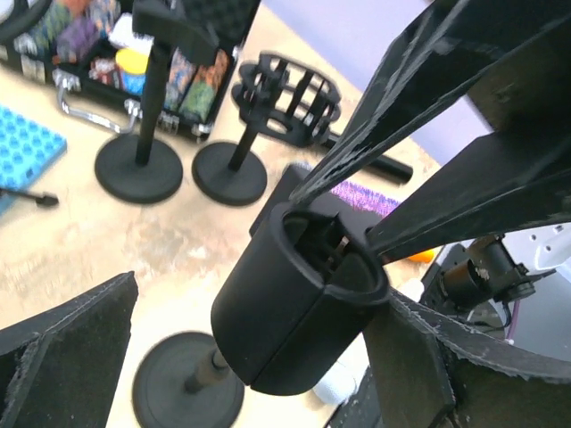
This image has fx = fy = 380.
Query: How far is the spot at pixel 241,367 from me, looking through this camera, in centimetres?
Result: 10.2 cm.
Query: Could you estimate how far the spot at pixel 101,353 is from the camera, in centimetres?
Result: 10.9 cm.
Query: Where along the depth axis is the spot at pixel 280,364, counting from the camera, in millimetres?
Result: 98 mm.
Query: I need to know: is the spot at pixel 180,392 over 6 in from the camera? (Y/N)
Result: Y.
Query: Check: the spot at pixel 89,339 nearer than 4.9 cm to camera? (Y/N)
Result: N.
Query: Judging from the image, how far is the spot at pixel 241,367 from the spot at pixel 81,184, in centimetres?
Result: 42.8 cm.
